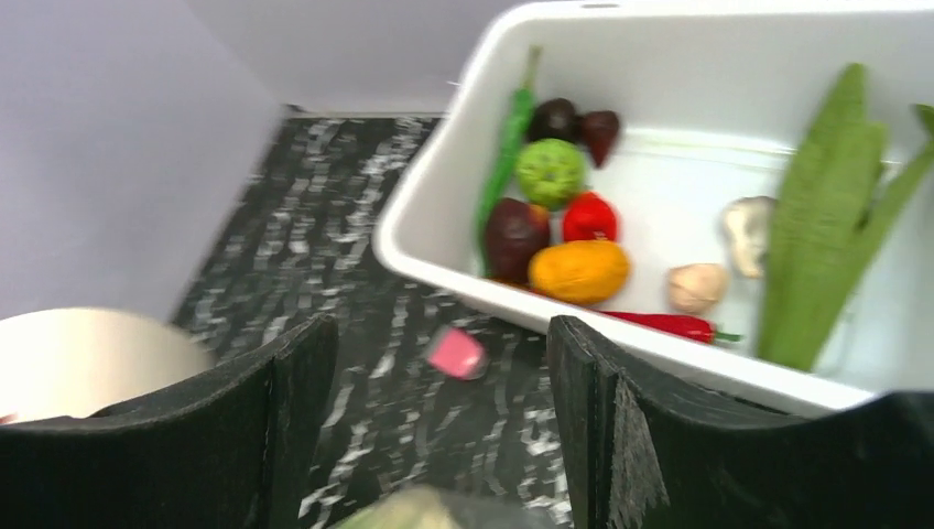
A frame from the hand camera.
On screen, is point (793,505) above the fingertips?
Nope.
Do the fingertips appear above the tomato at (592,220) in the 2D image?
Nope.
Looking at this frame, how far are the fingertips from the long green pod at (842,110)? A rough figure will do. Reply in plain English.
The long green pod at (842,110) is located 0.42 meters from the end effector's fingertips.
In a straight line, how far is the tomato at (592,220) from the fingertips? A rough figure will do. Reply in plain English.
The tomato at (592,220) sits 0.34 meters from the gripper's fingertips.
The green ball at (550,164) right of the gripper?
Yep.
